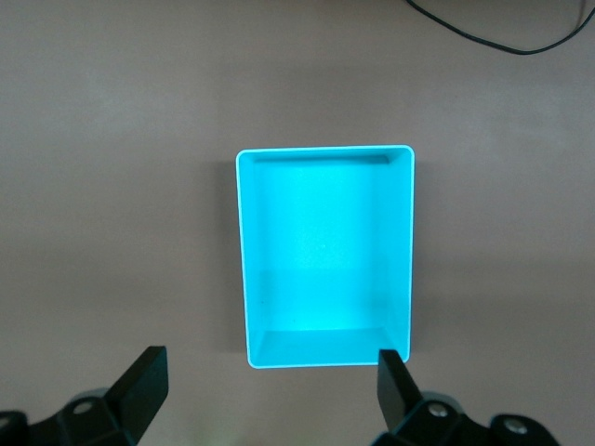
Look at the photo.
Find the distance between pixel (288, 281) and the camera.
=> Pixel (288, 281) sits about 61.6 centimetres away.
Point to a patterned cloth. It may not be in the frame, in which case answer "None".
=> None
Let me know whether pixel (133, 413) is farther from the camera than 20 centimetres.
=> nope
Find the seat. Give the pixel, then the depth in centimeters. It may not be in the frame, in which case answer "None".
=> None
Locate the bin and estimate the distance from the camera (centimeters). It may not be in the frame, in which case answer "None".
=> (244, 251), 48.0 centimetres
